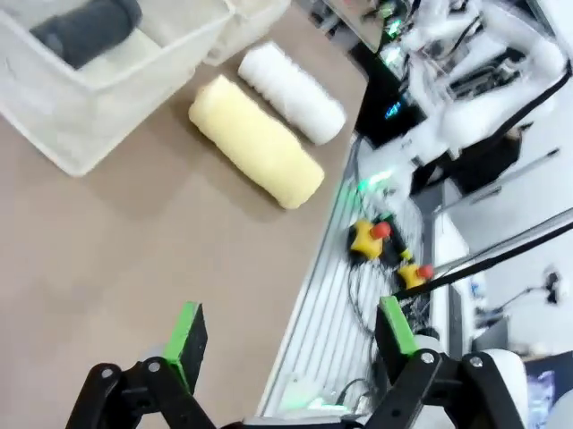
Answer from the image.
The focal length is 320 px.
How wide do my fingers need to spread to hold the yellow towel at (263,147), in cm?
8.4 centimetres
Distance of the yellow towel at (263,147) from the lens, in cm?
42.6 centimetres
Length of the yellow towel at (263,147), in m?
0.209 metres
